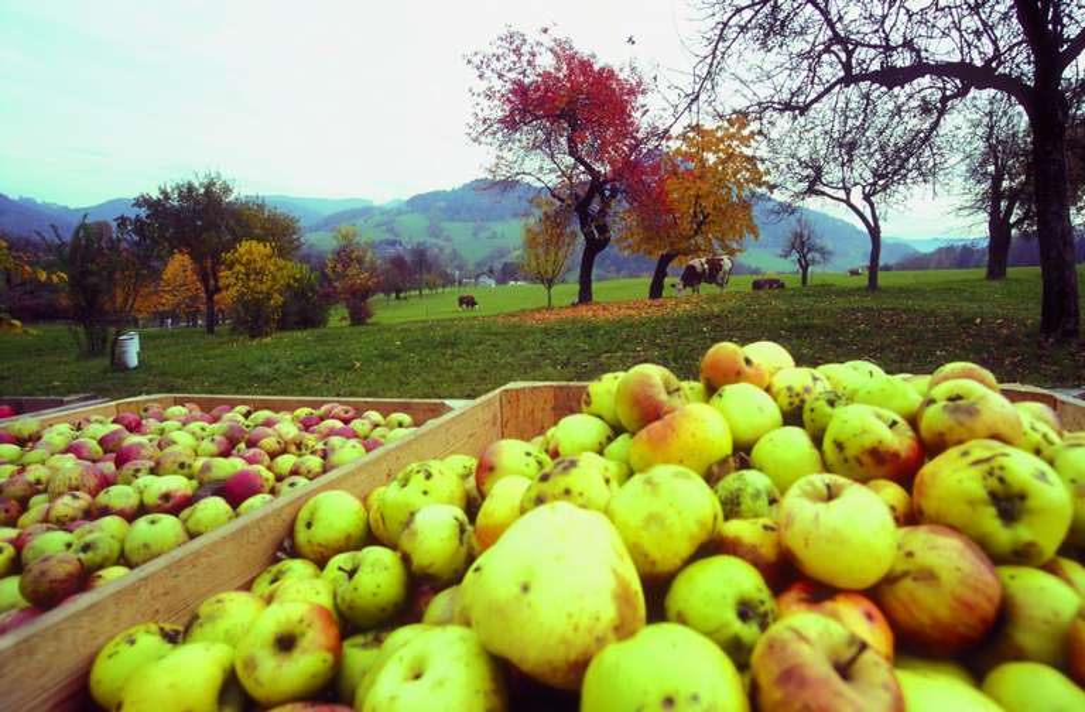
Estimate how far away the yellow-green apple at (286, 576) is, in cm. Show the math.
Edge pixels: (252, 592), (311, 561)
Actual span ≈ 6.1 cm
Apparent span = sqrt((311 - 252)^2 + (592 - 561)^2) = 67 px
Focal length ≈ 620 px
Distance from the camera = focal length * actual span / apparent span = 620 * 6.1 / 67 = 56.4 cm
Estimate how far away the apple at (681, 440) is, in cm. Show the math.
Edge pixels: (629, 447), (733, 447)
Actual span ≈ 9.7 cm
Apparent span = 733 - 629 = 104 px
Distance from the camera = focal length * actual span / apparent span = 620 * 9.7 / 104 = 57.8 cm
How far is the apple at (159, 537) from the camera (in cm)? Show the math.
Edge pixels: (122, 554), (183, 524)
Actual span ≈ 7.6 cm
Apparent span = sqrt((183 - 122)^2 + (554 - 524)^2) = 68 px
Distance from the camera = focal length * actual span / apparent span = 620 * 7.6 / 68 = 69.3 cm
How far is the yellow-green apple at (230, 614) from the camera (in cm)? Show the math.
Edge pixels: (185, 640), (266, 604)
Actual span ≈ 6.8 cm
Apparent span = sqrt((266 - 185)^2 + (640 - 604)^2) = 89 px
Distance from the camera = focal length * actual span / apparent span = 620 * 6.8 / 89 = 47.4 cm
